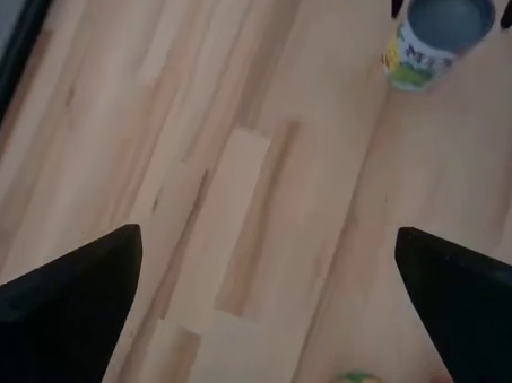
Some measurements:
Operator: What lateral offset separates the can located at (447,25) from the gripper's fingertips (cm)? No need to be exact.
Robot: right: 15
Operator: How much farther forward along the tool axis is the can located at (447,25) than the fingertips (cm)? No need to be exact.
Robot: 22
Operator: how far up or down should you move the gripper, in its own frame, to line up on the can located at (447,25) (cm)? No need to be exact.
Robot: up: 7
